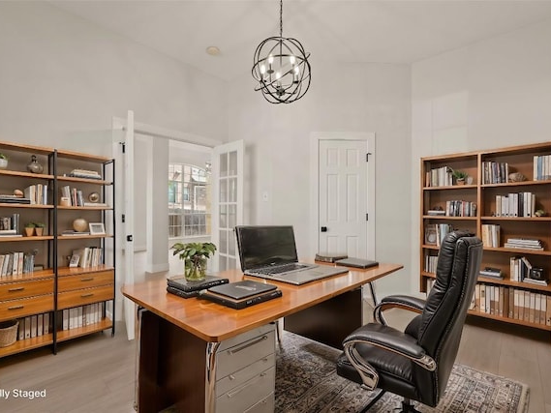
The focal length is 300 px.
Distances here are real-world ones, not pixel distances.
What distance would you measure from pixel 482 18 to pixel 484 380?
339cm

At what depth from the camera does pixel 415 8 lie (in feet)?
9.88

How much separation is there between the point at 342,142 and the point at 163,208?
4107mm

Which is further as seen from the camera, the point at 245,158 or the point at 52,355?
the point at 245,158

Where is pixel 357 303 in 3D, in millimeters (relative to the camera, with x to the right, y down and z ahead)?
(642, 759, 2392)

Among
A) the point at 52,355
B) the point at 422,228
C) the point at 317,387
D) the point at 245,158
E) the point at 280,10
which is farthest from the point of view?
the point at 245,158

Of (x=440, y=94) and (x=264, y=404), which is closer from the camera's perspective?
(x=264, y=404)

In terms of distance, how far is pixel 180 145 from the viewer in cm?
753

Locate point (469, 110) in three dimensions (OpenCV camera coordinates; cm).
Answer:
(228, -113, 363)

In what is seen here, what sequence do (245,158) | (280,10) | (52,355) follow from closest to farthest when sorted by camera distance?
(52,355), (280,10), (245,158)

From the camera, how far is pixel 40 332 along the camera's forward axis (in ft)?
8.41

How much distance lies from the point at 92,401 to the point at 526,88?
4768mm

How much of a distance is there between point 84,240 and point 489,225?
13.8 feet

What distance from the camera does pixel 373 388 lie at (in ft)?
4.64

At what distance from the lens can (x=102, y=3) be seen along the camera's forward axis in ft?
9.37

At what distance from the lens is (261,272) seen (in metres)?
2.07

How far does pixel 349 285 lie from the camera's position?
1.84m

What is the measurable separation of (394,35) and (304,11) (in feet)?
3.80

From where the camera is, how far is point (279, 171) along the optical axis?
14.0ft

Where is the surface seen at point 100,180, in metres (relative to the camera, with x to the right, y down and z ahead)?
(-1.74, -0.26, 2.96)

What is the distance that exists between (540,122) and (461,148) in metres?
0.72

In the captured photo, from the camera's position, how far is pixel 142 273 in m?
5.95

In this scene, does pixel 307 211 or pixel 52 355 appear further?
pixel 307 211
